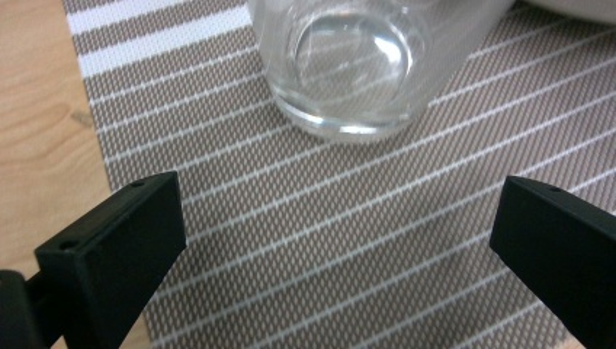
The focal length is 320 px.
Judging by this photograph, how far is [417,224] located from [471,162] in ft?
0.106

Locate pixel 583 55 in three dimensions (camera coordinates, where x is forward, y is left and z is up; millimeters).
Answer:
(132, -116, 50)

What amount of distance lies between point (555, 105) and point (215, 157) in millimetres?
135

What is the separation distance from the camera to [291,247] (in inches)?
4.15

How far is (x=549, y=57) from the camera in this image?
132mm

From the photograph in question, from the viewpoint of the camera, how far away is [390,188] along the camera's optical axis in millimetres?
112

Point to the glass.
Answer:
(356, 66)

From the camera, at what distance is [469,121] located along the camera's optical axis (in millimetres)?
122

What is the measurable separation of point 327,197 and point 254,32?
77 mm

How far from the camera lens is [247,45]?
0.429 feet

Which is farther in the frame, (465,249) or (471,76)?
(471,76)

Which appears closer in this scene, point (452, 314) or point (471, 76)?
point (452, 314)

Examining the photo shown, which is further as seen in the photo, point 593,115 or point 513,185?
point 593,115

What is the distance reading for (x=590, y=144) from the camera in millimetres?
119

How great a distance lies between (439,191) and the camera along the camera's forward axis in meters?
0.113

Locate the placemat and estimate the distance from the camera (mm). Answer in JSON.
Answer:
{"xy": [349, 240], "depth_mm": 106}

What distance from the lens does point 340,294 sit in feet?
0.331

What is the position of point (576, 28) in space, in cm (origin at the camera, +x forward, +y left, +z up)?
(13.7, -11.7, 6.4)
